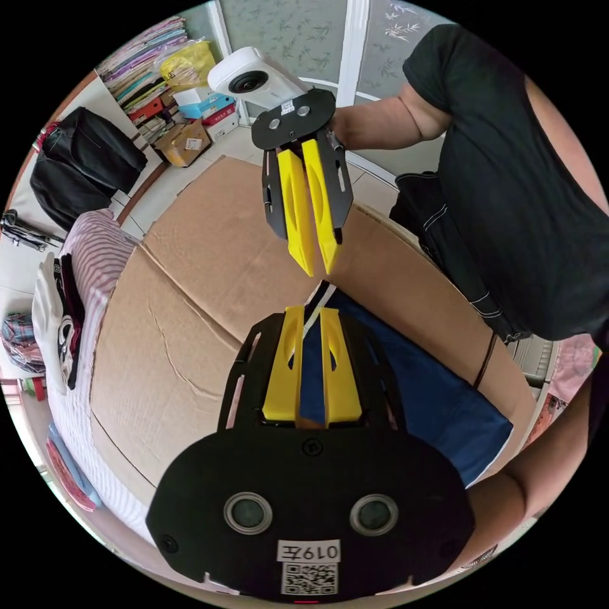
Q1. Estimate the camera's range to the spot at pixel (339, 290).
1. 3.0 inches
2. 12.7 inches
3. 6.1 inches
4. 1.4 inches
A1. 2

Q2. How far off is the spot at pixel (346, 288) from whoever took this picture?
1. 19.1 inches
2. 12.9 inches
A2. 2

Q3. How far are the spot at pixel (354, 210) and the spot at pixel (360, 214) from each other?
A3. 0.6 inches.

